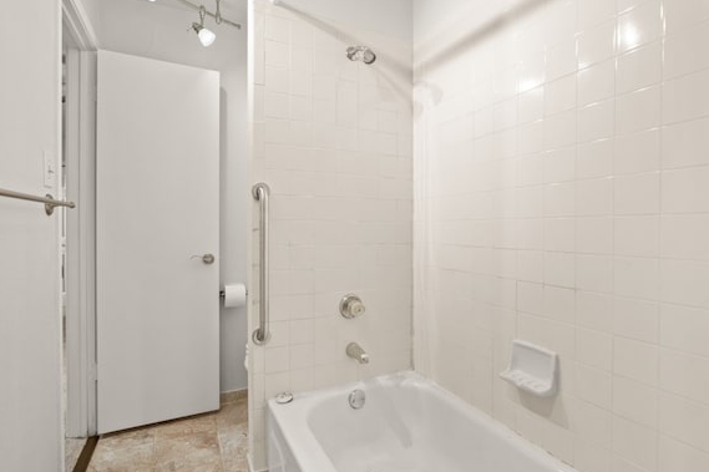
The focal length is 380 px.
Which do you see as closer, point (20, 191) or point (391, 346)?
point (20, 191)

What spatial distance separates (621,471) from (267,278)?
55.0 inches

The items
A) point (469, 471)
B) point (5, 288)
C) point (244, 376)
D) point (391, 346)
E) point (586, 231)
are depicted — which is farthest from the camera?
point (244, 376)

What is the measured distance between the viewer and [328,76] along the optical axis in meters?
1.87

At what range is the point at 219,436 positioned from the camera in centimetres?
219

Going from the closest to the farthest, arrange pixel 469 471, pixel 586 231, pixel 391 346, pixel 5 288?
pixel 5 288 < pixel 586 231 < pixel 469 471 < pixel 391 346

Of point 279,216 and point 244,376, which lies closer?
point 279,216

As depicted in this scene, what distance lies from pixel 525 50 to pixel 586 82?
0.31 metres

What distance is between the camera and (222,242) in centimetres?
264

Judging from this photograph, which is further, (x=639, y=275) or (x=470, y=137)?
(x=470, y=137)

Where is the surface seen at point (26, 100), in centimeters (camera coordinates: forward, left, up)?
(113, 97, 40)

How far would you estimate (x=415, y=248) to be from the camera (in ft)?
6.84

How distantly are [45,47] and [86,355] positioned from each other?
1.63 metres

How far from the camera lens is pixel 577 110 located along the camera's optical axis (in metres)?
1.23

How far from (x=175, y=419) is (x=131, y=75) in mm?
2049

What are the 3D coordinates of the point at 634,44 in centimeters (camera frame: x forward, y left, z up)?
(107, -79, 54)

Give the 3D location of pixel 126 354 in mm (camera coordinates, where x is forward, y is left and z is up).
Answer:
(2233, 1314, -680)

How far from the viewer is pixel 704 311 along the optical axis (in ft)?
3.11

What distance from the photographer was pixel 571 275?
126 cm

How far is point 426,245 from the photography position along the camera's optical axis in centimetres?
199

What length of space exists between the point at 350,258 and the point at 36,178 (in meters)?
1.26

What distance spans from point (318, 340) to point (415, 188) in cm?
94

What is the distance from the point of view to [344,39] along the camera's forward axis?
190 centimetres
